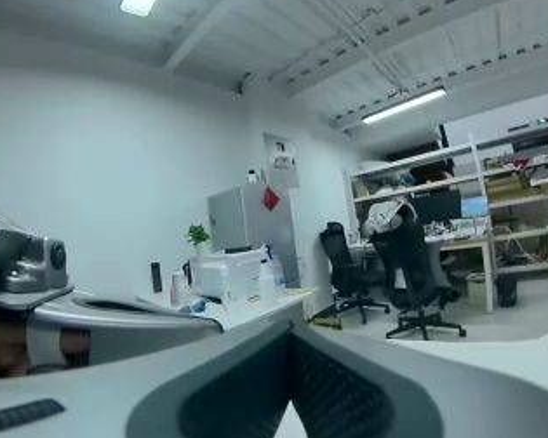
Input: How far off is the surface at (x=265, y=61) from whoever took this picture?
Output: 243.8 cm.
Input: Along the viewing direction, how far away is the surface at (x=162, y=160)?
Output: 201.1 cm.
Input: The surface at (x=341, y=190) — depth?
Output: 385.6 cm.
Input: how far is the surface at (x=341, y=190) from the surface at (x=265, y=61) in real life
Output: 218.8 cm.
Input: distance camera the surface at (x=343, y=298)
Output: 317.7 cm.
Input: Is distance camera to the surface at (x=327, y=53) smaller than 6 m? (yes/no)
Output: Yes.
